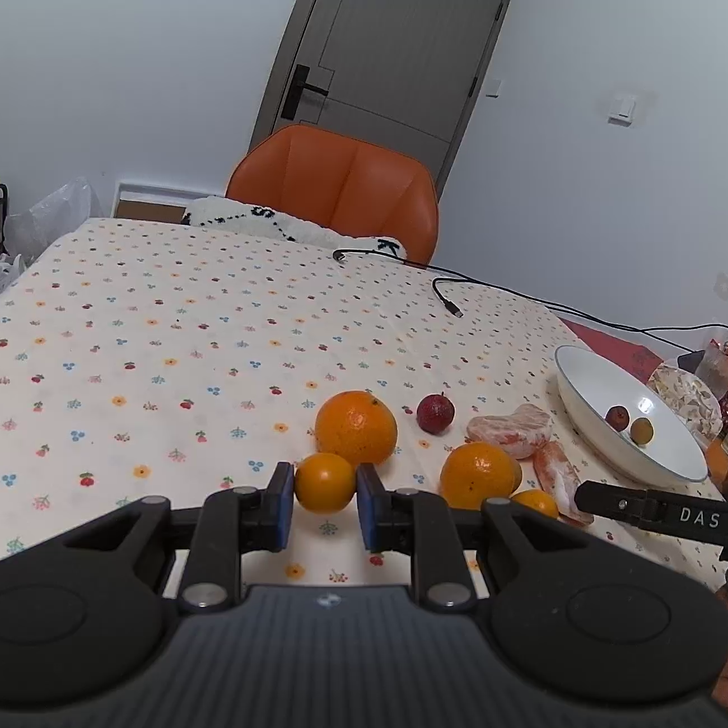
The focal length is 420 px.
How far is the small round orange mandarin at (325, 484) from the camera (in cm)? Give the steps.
True size ~ 2.3 cm
Opposite edges: (325, 452), (325, 513)
Size in the image = 513 - 452 = 61 px
Distance from the camera = focal length * true size / size in the image = 420 * 2.3 / 61 = 15.8 cm
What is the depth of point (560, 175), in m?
1.121
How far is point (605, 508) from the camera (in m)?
0.169
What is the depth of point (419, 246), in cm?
85.4
